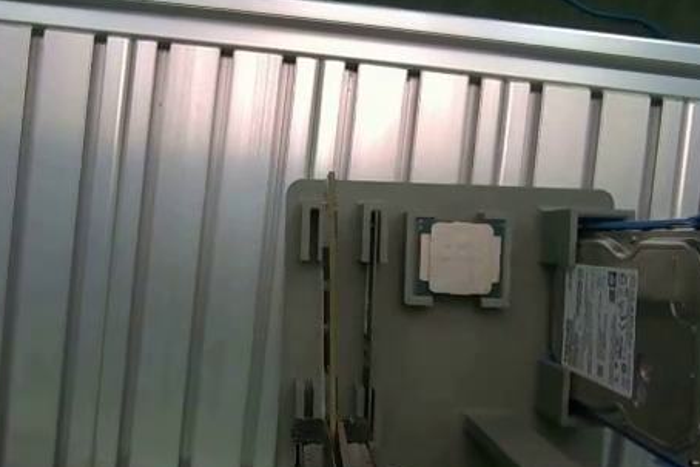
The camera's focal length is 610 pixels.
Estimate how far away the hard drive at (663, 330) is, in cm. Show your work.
Physical size ≈ 9.9 cm
Edge pixels: (657, 453), (669, 230)
Size in pixels = √((669 − 657)² + (453 − 230)²) = 223 px
Depth = focal length × physical size ÷ size in pixels = 610 × 9.9 ÷ 223 = 27.1 cm
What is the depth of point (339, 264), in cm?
37.6
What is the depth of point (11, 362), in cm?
38.3
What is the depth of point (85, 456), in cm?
38.5
